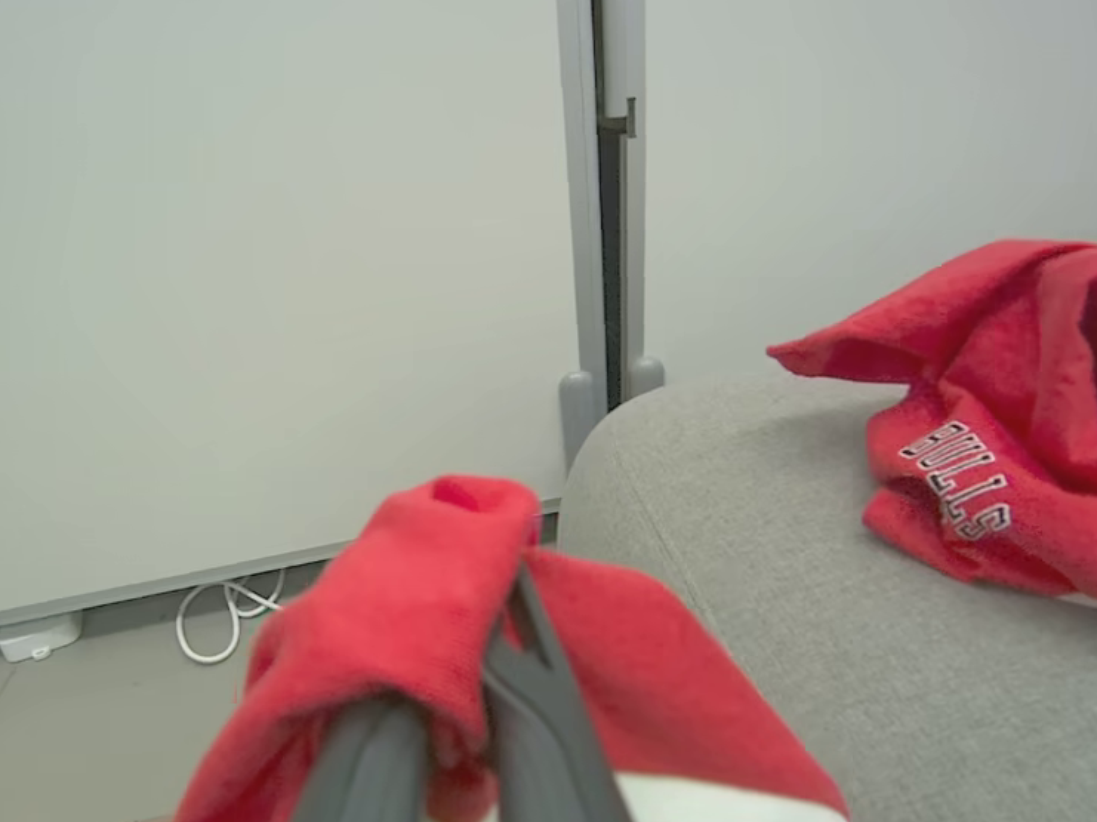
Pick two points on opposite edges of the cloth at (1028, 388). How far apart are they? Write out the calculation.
Actual size: about 13.2 cm
Edge pixels: (960, 577), (1081, 243)
Apparent size = sqrt((1081 - 960)^2 + (577 - 243)^2) = 355 px
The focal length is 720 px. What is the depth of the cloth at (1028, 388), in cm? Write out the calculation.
Distance from the camera = focal length * actual size / apparent size = 720 * 13.2 / 355 = 26.8 cm
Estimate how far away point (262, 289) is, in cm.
70.2
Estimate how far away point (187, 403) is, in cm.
75.4
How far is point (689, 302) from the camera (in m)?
0.771
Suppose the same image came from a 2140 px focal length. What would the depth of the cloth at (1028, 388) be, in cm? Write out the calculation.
Distance from the camera = focal length * actual size / apparent size = 2140 * 13.2 / 355 = 79.6 cm
